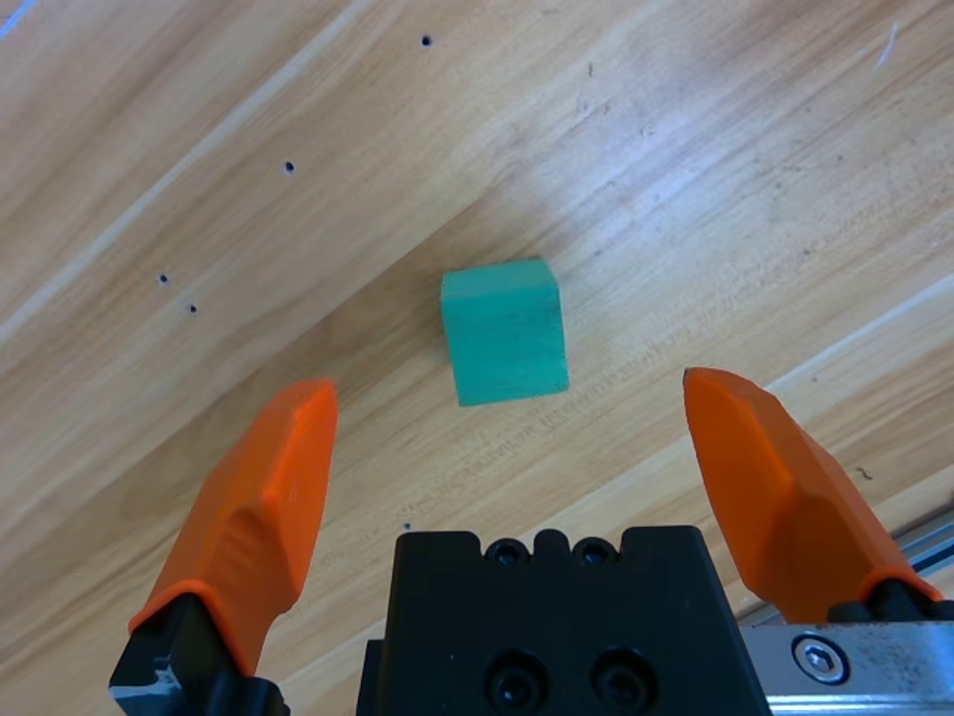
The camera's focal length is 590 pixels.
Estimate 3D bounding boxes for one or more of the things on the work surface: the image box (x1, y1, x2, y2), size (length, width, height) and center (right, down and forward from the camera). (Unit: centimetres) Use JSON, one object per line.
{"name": "green cube", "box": [441, 260, 569, 406], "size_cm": [4.2, 4.0, 4.1], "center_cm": [1.0, -1.3, 22.2]}

